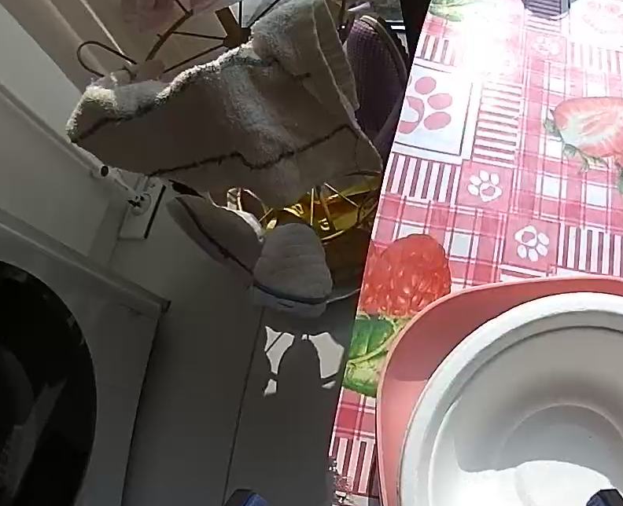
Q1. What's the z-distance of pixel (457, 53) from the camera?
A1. It's roughly 0.27 metres from the lens.

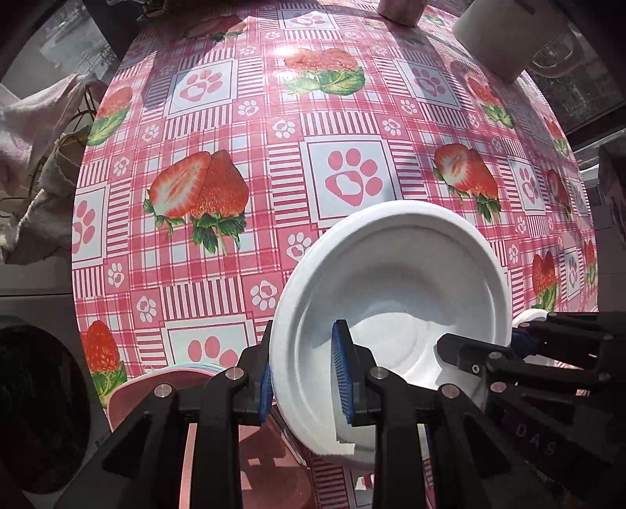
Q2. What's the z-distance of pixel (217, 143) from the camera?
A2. It's roughly 0.16 metres from the lens.

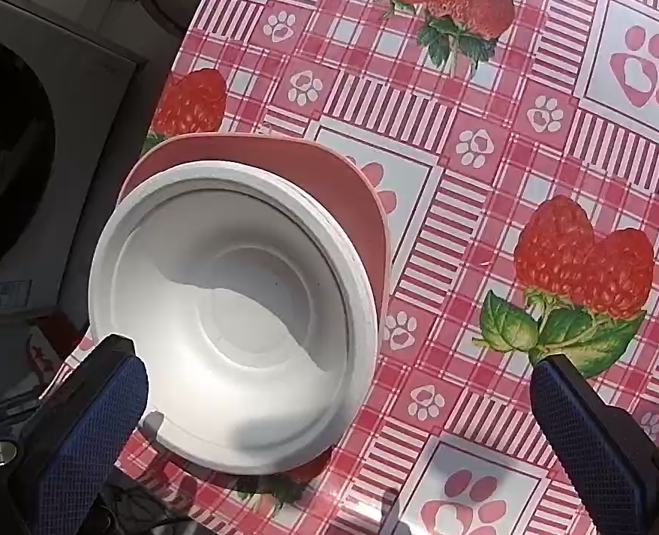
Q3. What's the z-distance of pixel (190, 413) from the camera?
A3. It's roughly 0.19 metres from the lens.

